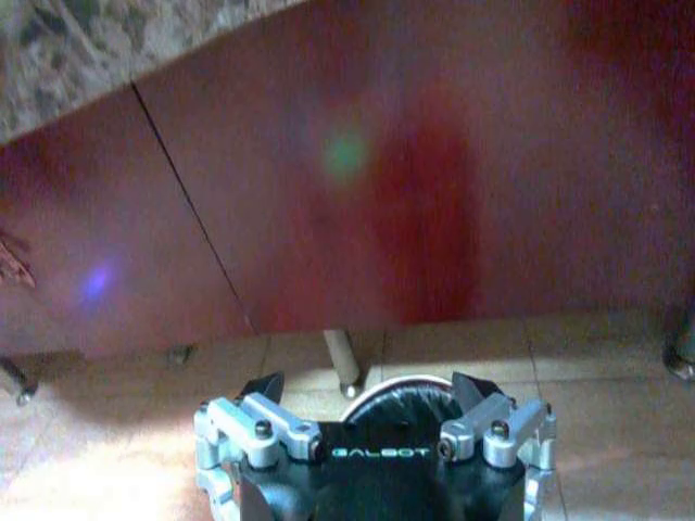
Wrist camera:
**Range to point (292, 405)?**
81.9cm

